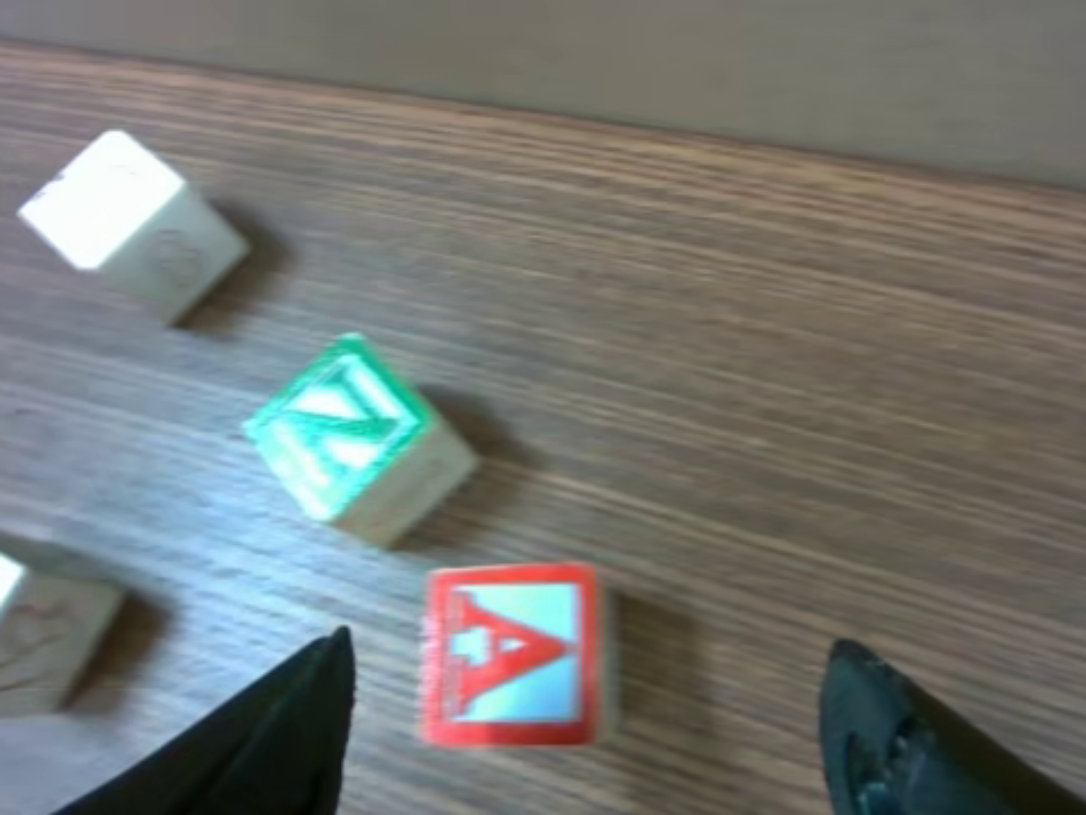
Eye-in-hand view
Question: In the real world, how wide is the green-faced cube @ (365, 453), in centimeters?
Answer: 4.0 cm

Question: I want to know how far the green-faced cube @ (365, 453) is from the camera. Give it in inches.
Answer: 5.6 in

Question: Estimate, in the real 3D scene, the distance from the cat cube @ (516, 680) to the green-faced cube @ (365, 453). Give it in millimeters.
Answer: 52 mm

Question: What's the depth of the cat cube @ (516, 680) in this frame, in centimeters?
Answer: 12.3 cm

